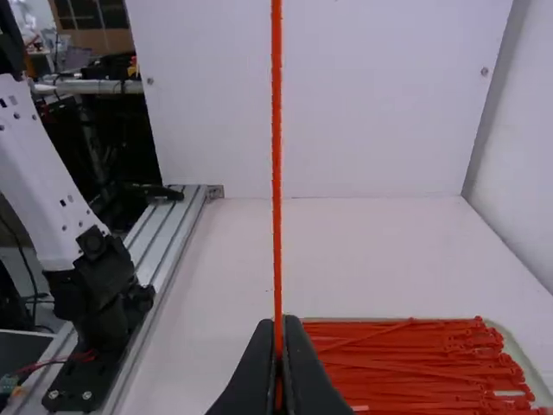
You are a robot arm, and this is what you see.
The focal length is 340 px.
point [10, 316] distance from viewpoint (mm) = 1246
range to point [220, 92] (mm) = 765
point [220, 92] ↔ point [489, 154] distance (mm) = 646
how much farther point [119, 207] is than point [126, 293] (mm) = 1599
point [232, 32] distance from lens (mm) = 702
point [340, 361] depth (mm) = 468
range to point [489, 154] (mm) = 797
